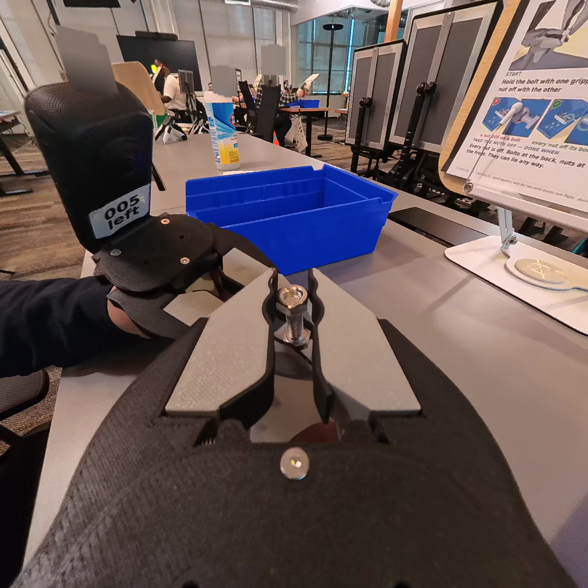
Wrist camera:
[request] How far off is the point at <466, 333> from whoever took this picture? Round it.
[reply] Roughly 12 in.
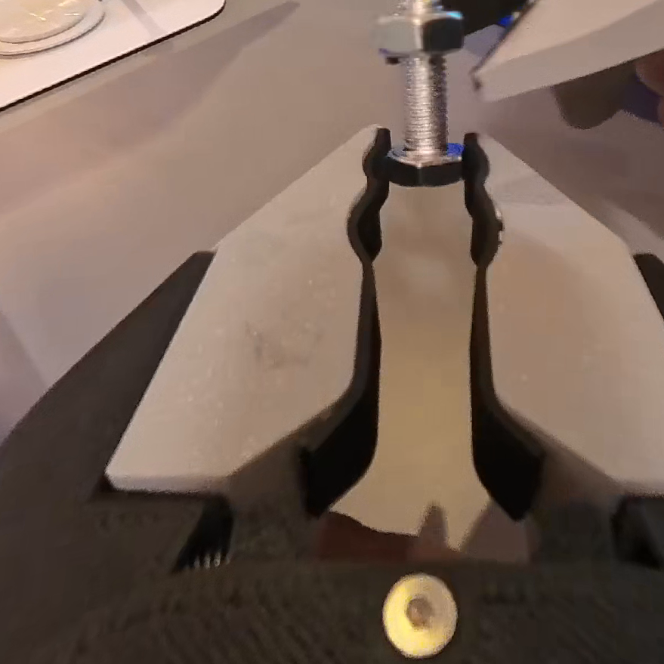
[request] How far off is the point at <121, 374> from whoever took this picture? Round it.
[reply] Roughly 3 in.
